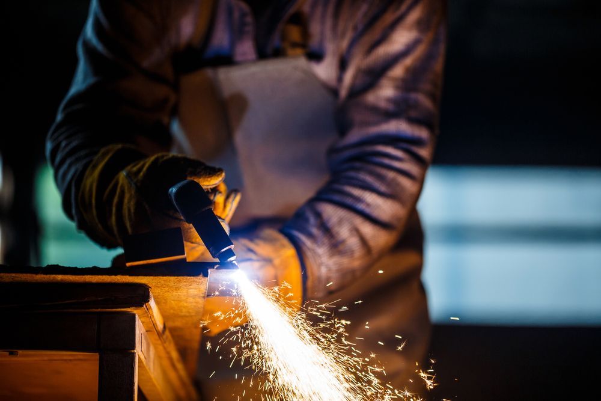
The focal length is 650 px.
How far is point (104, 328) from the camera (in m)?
0.70
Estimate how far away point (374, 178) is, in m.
1.19
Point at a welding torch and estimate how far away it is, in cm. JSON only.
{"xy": [204, 220], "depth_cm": 79.3}
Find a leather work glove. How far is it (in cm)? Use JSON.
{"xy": [142, 193], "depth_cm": 86.6}
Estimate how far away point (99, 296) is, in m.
0.70
